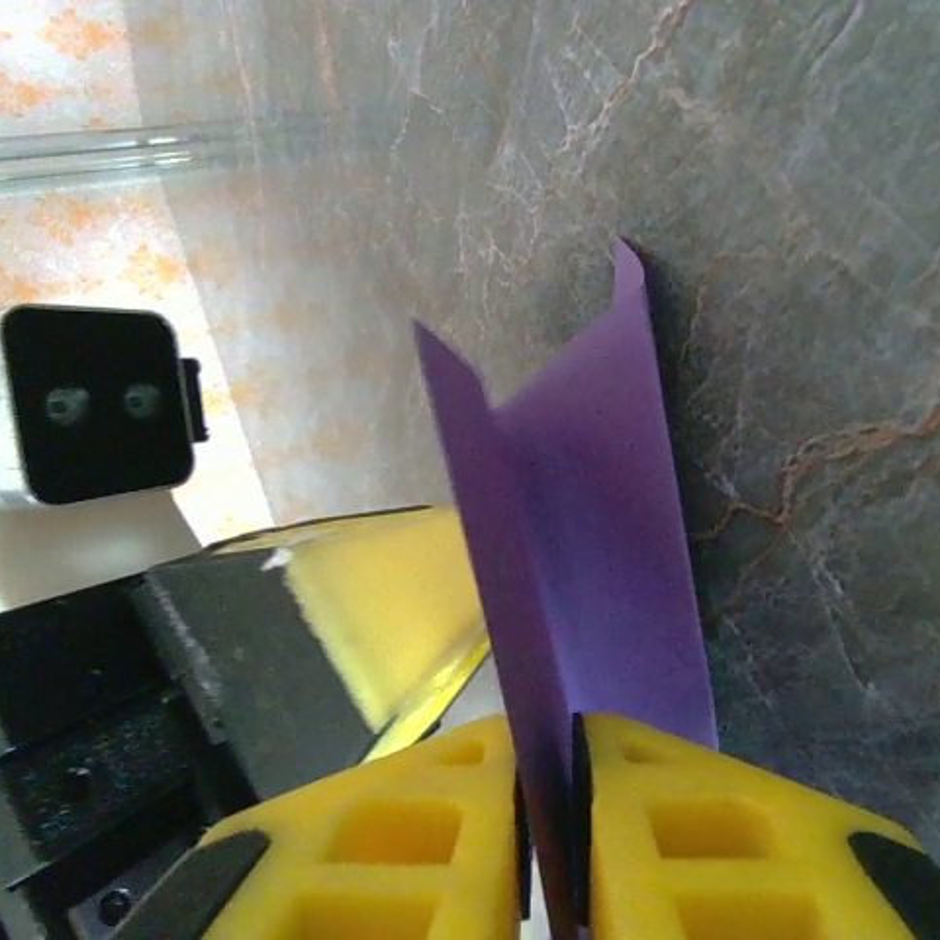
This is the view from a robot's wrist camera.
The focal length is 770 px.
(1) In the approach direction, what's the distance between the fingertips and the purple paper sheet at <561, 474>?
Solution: 4.6 cm
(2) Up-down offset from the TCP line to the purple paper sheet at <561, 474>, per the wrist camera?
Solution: 1.5 cm up
